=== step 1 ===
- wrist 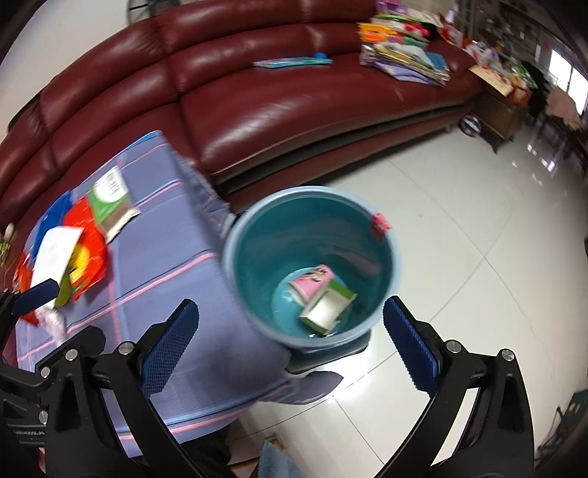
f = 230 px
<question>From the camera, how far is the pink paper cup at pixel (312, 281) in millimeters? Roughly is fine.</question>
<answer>About 456 mm.</answer>
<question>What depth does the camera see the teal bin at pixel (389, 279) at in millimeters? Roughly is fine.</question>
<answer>About 268 mm.</answer>
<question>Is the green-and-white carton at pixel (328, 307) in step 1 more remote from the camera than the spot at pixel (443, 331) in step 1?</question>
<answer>No.</answer>
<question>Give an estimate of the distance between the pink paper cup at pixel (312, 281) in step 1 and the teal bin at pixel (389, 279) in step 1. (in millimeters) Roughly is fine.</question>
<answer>About 209 mm.</answer>
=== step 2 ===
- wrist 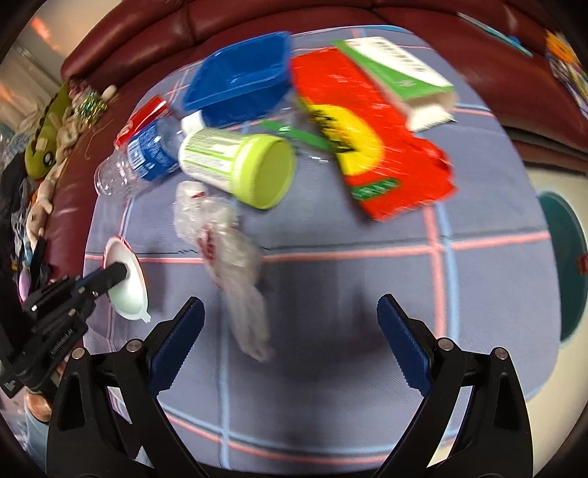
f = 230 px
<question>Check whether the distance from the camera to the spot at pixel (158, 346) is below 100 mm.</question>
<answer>Yes.</answer>
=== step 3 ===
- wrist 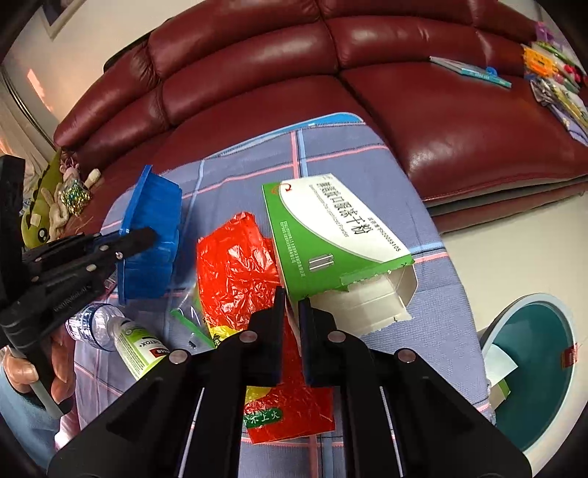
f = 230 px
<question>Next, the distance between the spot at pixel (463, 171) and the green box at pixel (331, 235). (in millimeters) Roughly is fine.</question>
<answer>About 380 mm.</answer>
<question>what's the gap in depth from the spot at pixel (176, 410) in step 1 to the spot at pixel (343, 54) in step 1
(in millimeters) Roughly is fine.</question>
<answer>About 751 mm.</answer>
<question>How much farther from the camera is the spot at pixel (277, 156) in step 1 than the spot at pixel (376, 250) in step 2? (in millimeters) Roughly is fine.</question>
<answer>453 mm.</answer>
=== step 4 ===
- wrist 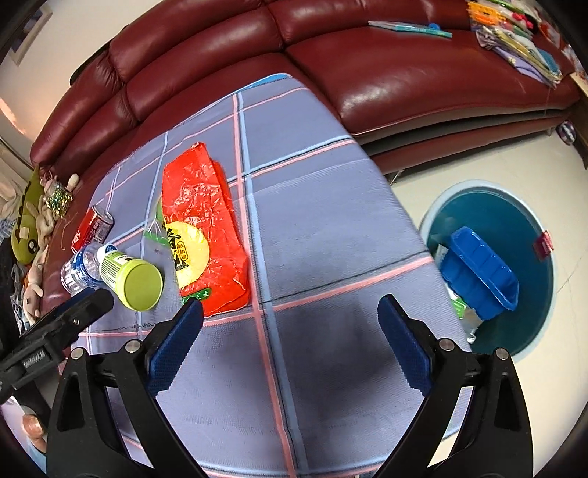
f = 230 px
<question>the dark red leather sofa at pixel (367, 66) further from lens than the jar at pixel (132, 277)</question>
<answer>Yes.</answer>
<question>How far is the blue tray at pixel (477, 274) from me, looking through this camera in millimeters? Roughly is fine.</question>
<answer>About 202 mm.</answer>
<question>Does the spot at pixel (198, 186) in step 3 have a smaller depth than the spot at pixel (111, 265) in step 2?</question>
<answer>No.</answer>
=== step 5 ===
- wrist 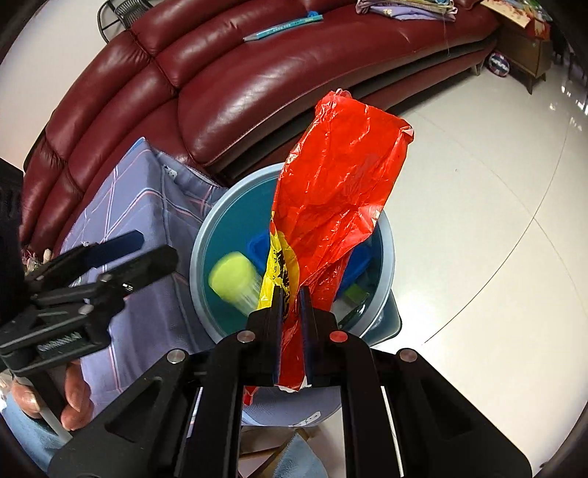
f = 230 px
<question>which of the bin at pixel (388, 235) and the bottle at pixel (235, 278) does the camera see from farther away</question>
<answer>The bottle.</answer>
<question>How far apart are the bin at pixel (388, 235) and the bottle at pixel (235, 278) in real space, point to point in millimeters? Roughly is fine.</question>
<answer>About 167 mm.</answer>
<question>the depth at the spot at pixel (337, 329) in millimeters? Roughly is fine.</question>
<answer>About 86 mm.</answer>
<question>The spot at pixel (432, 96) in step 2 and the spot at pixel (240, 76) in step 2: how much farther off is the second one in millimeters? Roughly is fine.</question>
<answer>About 119 mm.</answer>
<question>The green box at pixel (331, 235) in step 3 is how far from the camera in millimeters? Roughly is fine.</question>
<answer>About 140 mm.</answer>
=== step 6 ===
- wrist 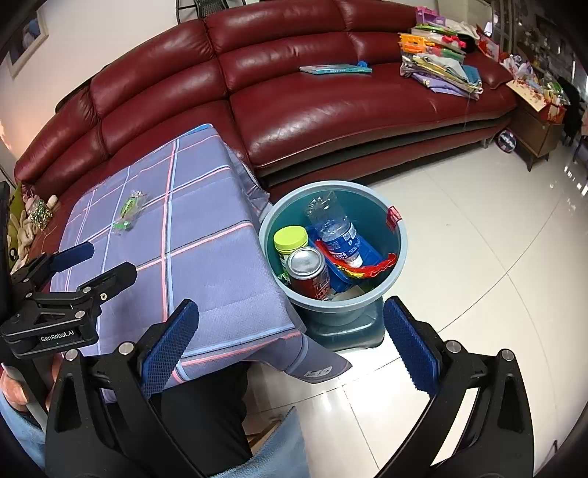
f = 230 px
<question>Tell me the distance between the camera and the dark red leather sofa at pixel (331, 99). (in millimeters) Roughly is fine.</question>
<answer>About 634 mm.</answer>
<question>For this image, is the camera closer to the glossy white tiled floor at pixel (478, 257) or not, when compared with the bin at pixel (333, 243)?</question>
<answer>No.</answer>
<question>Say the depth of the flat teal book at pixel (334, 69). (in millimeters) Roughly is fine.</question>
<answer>About 757 mm.</answer>
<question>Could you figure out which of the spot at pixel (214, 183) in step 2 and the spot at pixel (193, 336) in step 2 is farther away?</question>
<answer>The spot at pixel (214, 183) in step 2.</answer>
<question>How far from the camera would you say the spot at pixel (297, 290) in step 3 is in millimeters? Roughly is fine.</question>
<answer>About 114 mm.</answer>
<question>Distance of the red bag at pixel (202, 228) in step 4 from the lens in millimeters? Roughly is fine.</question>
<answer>About 216 mm.</answer>
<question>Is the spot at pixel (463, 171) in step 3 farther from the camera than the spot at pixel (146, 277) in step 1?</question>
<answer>Yes.</answer>
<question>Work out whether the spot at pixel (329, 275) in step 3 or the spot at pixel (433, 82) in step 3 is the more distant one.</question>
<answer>The spot at pixel (433, 82) in step 3.</answer>
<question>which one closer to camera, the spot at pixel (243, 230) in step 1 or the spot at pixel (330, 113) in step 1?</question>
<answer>The spot at pixel (243, 230) in step 1.</answer>
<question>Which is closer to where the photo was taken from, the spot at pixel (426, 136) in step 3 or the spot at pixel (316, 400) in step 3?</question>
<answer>The spot at pixel (316, 400) in step 3.</answer>
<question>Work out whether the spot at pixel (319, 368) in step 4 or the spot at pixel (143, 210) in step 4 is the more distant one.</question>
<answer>The spot at pixel (143, 210) in step 4.</answer>
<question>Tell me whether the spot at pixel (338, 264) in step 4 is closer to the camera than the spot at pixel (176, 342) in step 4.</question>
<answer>No.</answer>
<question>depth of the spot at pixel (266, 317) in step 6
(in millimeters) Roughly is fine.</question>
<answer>About 233 mm.</answer>
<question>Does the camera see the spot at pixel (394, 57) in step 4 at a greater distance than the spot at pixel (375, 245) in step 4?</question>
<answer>Yes.</answer>
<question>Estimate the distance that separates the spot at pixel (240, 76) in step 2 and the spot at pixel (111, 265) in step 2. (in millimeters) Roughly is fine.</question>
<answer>About 299 mm.</answer>
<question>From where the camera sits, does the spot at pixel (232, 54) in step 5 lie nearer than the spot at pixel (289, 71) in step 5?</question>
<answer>No.</answer>
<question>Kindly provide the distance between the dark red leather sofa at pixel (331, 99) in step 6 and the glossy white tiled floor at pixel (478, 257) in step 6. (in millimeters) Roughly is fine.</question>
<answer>About 814 mm.</answer>
